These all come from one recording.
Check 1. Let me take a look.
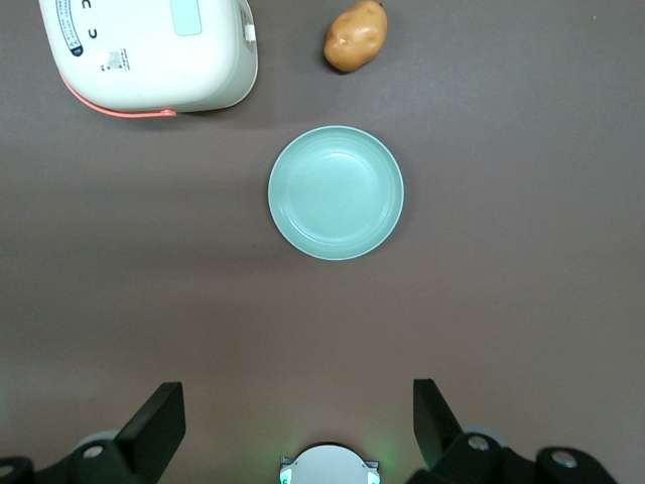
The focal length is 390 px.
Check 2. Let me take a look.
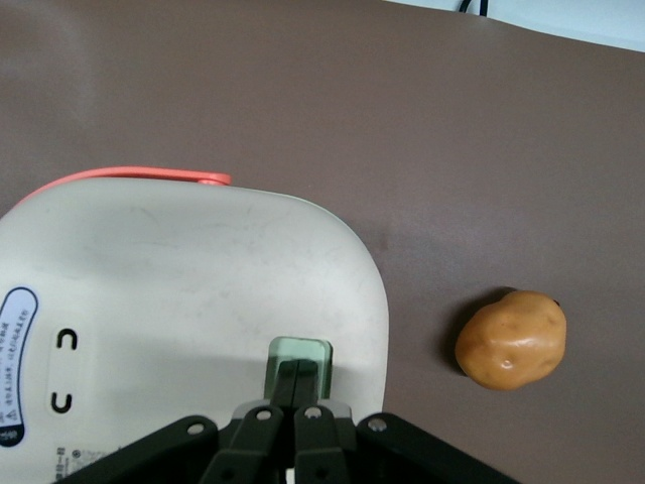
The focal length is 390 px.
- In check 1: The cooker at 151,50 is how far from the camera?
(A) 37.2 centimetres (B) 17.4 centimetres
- A
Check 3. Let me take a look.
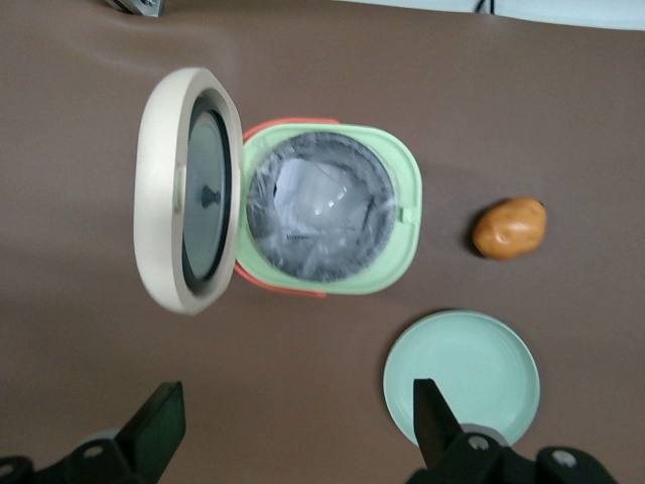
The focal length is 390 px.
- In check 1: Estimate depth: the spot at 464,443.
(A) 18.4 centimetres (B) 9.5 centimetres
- B
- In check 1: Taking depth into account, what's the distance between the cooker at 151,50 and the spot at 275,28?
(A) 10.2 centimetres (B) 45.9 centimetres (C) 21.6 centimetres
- C
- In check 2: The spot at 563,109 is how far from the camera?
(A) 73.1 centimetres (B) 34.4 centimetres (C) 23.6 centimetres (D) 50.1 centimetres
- B
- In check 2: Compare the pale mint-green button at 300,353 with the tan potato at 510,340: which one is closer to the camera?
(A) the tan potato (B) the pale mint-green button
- B
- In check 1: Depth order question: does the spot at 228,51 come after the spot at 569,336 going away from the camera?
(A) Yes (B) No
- B
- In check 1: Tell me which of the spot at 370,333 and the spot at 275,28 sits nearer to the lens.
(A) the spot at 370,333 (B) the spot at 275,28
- B
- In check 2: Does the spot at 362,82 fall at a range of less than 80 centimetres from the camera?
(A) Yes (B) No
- A
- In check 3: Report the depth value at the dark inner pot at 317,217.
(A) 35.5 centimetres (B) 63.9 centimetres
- A
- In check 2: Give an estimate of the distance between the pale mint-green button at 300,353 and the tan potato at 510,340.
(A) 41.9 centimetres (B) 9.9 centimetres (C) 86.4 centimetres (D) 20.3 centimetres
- D
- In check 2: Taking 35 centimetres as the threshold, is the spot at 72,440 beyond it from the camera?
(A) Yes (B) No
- B
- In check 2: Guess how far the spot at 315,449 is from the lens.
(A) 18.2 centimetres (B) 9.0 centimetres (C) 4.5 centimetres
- B
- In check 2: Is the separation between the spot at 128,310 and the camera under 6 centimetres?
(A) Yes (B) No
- B
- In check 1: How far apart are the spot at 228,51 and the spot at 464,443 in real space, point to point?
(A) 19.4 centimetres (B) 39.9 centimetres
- B
